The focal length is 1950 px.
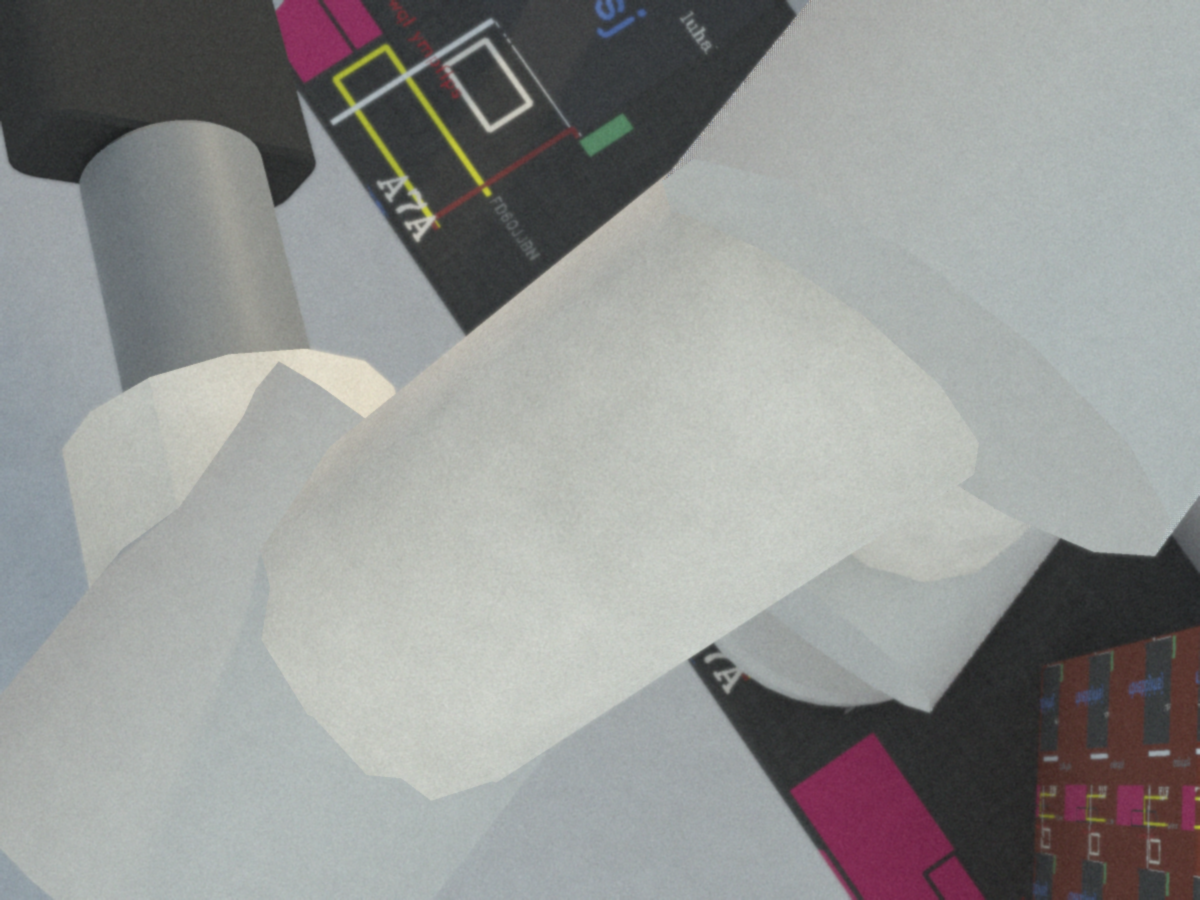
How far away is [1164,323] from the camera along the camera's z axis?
0.965 ft

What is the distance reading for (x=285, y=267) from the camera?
489 millimetres

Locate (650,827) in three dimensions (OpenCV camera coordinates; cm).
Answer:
(4.0, 30.0, 155.1)

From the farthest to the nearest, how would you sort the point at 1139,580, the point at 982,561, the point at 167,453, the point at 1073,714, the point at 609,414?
the point at 1139,580 → the point at 1073,714 → the point at 982,561 → the point at 167,453 → the point at 609,414

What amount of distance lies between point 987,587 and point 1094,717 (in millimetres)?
138

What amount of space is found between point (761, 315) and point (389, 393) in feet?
0.512

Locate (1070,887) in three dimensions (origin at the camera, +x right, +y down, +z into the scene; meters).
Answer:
(0.183, 0.170, 0.758)

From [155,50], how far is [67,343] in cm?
115.6

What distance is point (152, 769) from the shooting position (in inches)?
15.62

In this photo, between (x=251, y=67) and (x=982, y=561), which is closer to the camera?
(x=251, y=67)

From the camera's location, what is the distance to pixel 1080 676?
0.768 metres

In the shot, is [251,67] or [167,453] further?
[251,67]

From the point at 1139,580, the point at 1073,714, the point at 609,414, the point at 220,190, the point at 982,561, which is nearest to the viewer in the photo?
the point at 609,414

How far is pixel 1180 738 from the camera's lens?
2.073 ft

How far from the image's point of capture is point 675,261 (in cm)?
35.0

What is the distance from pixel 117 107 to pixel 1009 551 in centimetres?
31.6

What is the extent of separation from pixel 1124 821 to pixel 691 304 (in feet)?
1.360

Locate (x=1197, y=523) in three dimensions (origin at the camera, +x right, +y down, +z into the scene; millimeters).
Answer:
(249, 31, 810)

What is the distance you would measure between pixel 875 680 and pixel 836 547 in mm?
320

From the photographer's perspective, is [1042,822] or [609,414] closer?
[609,414]

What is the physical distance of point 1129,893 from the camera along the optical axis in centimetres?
67.6

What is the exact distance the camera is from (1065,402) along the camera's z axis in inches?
11.74

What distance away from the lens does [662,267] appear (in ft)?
1.155
